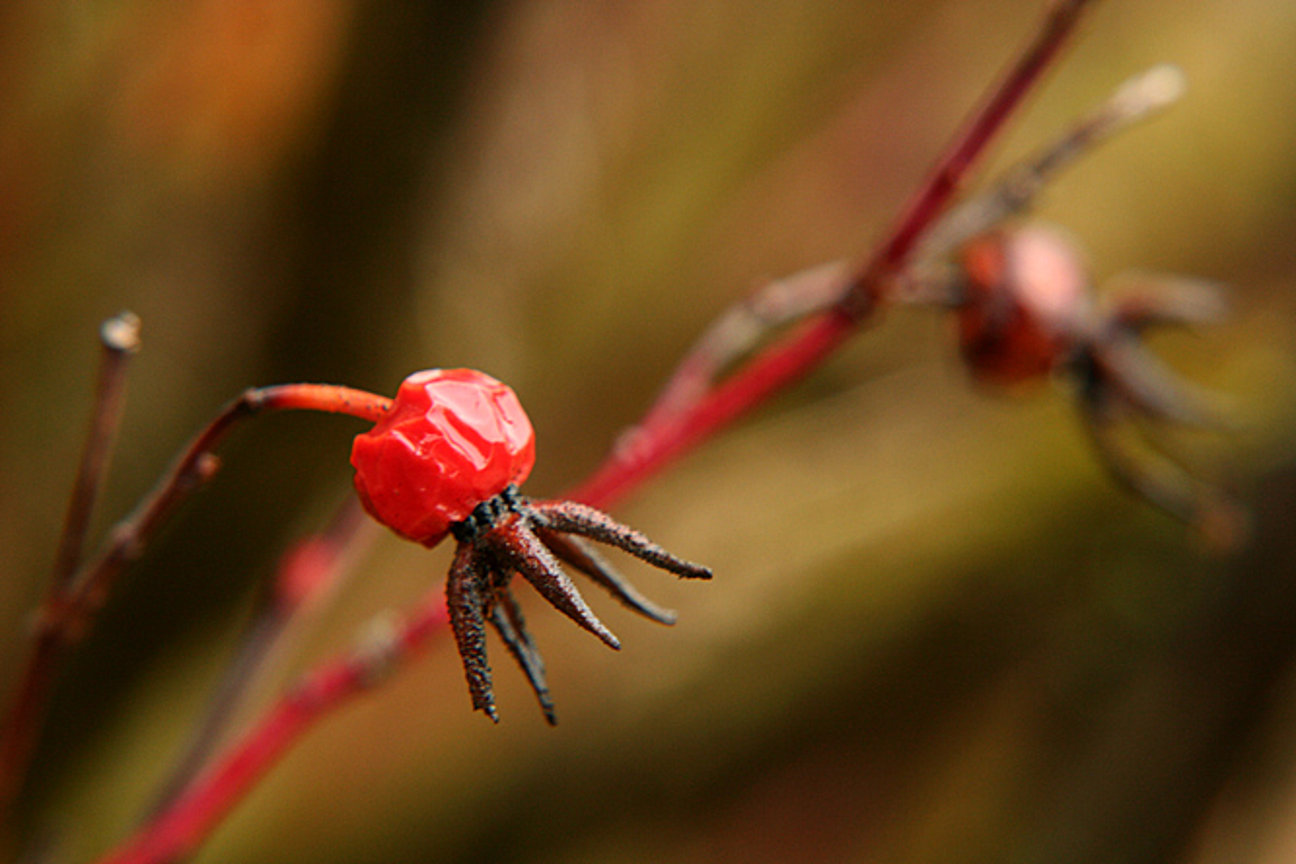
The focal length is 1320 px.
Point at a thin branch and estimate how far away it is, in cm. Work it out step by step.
Location: (271, 637)
Endpoints: (146, 820), (357, 501)
Span in the image = sqrt((357 - 146)^2 + (820 - 501)^2) = 382 px
Actual span ≈ 2.8 cm
Distance = focal length * actual span / span in the image = 1320 * 2.8 / 382 = 9.7 cm
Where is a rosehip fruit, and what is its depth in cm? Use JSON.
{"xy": [442, 452], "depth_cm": 6.6}
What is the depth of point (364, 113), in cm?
12.2
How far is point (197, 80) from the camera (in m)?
0.127
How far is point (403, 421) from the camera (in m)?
0.066
